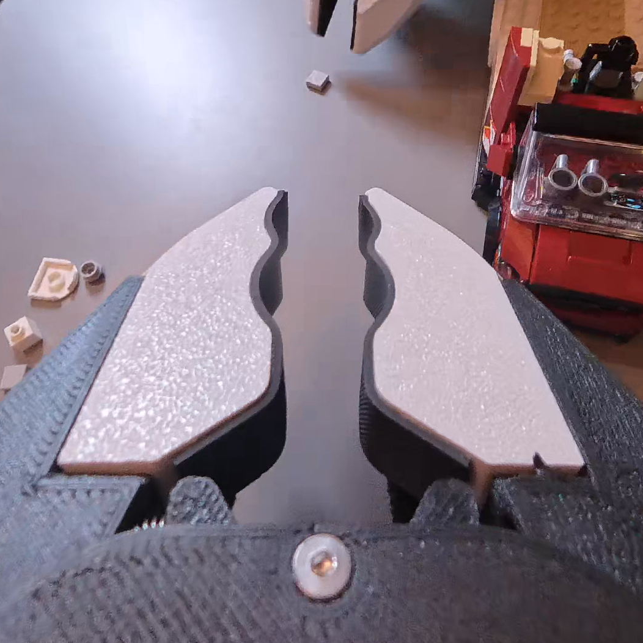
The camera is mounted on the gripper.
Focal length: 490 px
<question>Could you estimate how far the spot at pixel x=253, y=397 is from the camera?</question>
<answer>0.075 meters</answer>
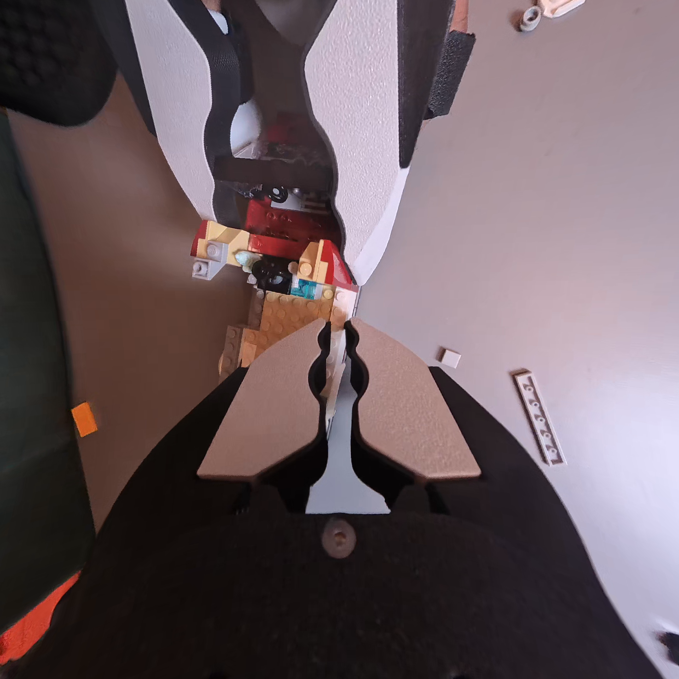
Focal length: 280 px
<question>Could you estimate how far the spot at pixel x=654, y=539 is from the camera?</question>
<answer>0.134 meters</answer>
